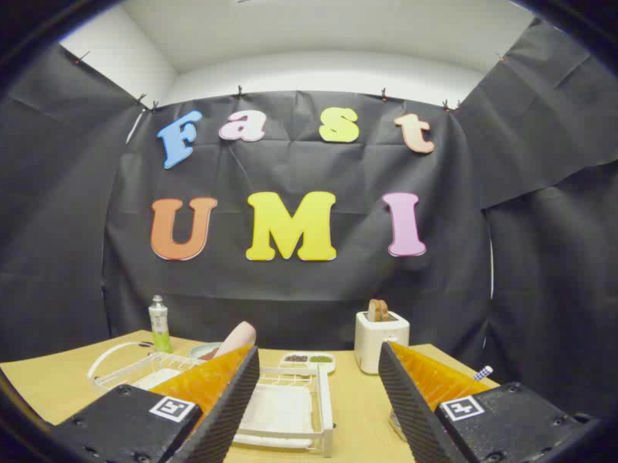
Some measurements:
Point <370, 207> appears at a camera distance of 99 cm.
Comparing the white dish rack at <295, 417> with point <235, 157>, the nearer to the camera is the white dish rack at <295, 417>.
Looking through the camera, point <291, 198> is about 99 cm away.
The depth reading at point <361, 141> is 108 cm.
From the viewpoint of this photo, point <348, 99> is 114 cm away.
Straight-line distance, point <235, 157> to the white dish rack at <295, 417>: 108 cm.
